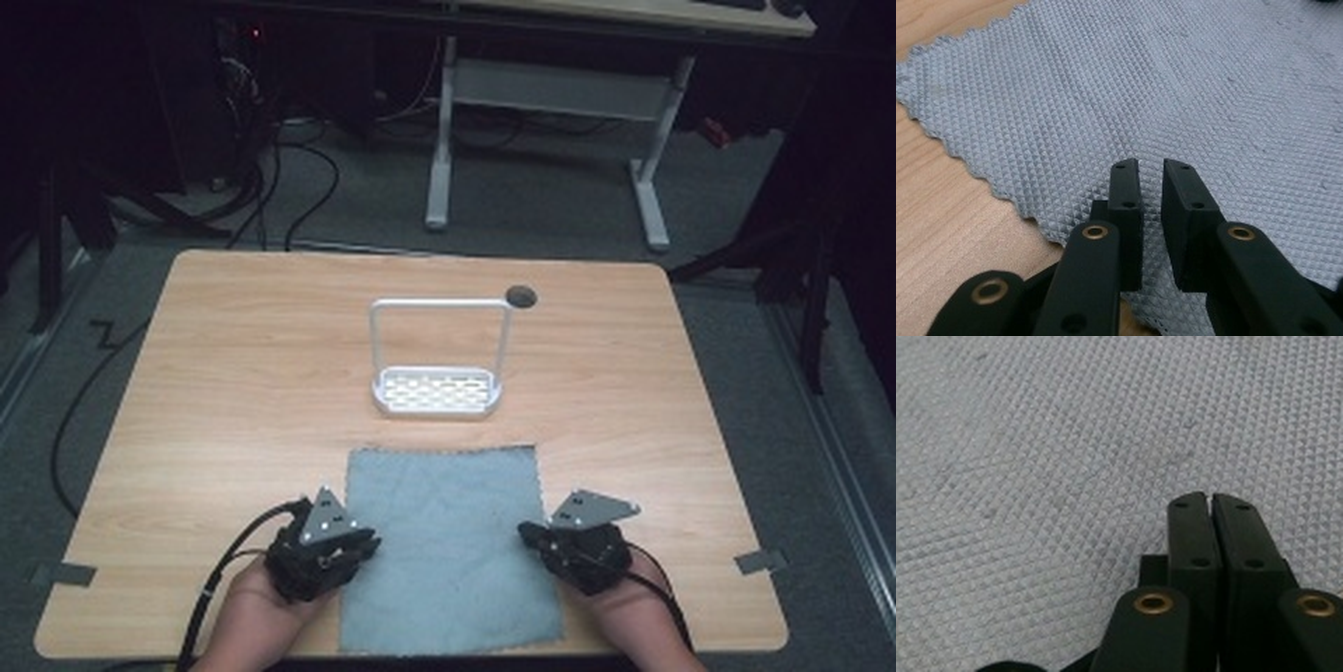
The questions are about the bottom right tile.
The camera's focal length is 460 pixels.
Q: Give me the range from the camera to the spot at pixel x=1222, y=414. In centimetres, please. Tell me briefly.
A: The camera sees the spot at pixel x=1222, y=414 at a depth of 13.9 centimetres.
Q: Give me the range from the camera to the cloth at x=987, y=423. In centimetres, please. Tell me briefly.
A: The camera sees the cloth at x=987, y=423 at a depth of 13.0 centimetres.
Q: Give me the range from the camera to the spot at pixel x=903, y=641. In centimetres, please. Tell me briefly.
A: The camera sees the spot at pixel x=903, y=641 at a depth of 9.6 centimetres.
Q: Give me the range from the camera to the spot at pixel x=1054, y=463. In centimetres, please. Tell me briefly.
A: The camera sees the spot at pixel x=1054, y=463 at a depth of 11.7 centimetres.
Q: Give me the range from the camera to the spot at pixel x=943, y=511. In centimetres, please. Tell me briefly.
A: The camera sees the spot at pixel x=943, y=511 at a depth of 11.0 centimetres.
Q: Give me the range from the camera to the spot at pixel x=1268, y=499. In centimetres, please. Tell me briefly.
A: The camera sees the spot at pixel x=1268, y=499 at a depth of 11.4 centimetres.
